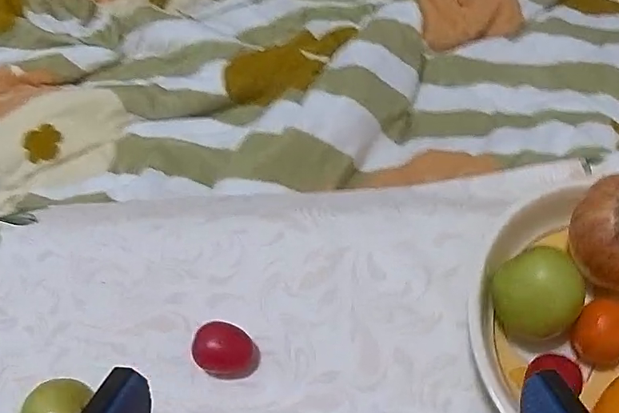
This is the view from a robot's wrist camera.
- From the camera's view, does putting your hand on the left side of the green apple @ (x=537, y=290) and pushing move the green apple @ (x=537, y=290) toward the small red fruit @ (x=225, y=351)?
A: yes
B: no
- B
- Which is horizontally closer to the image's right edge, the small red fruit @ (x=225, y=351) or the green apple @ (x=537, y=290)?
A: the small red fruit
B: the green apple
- B
